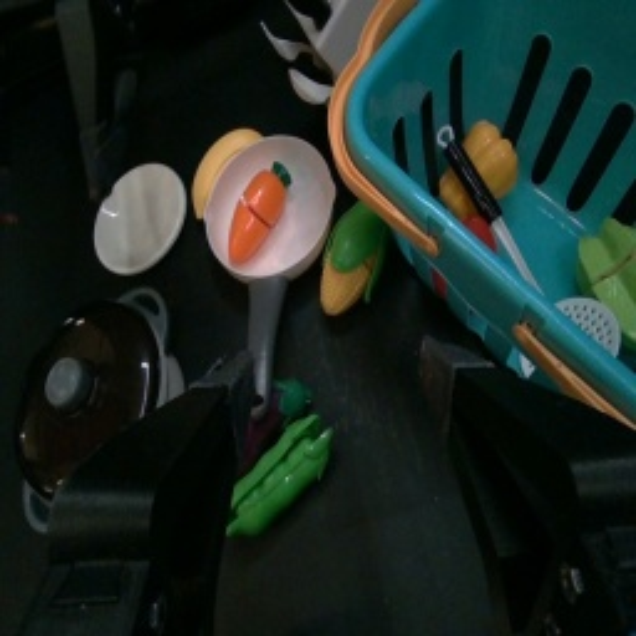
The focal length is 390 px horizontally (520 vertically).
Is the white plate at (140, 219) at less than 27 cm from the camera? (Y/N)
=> N
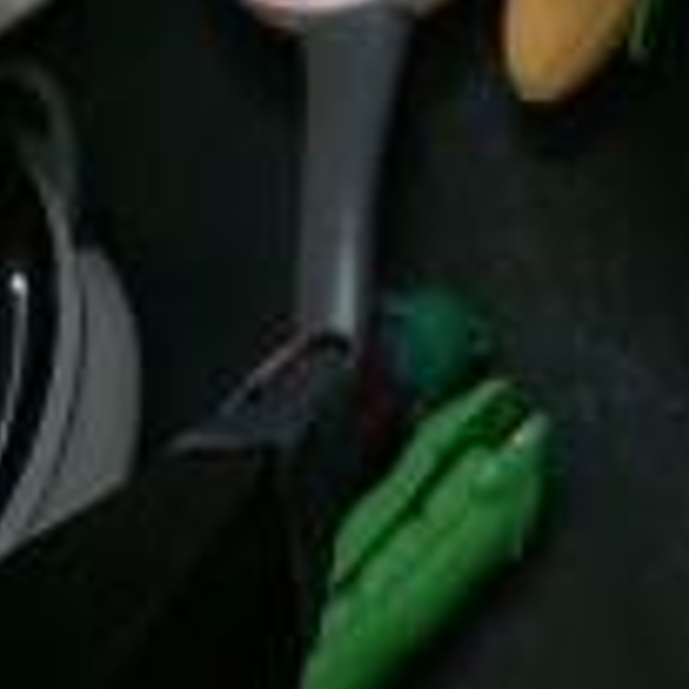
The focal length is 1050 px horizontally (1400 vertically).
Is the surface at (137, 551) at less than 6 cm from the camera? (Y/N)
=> N
